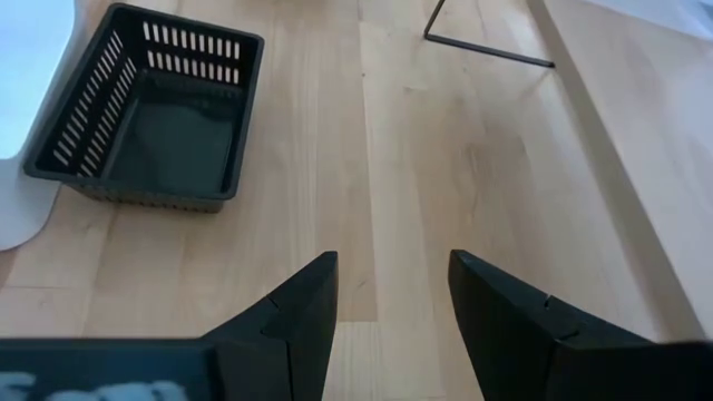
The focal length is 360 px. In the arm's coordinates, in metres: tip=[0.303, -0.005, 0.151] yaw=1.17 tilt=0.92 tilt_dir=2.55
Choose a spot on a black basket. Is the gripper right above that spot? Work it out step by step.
Black basket: pixel (139, 143)
Where the gripper would land: (313, 349)
Gap right in the picture: about -0.145 m
Gap up in the picture: about 0.140 m
Picture right, in the arm's axes = (cos(yaw), sin(yaw)) = (cos(1.17), sin(1.17)) = (0.390, 0.921)
Picture up, in the arm's axes = (-sin(yaw), cos(yaw)) = (-0.921, 0.390)
Move = gap right * picture right + gap up * picture up = -0.145 * (0.390, 0.921) + 0.140 * (-0.921, 0.390) = (-0.185, -0.079) m
New position = tip + move = (0.303, -0.005) + (-0.185, -0.079) = (0.118, -0.084) m
Distance to move = sqrt((-0.185)^2 + (-0.079)^2) = 0.201 m
Lined up (within 0.02 m)? 0.201 >= 0.02, so no
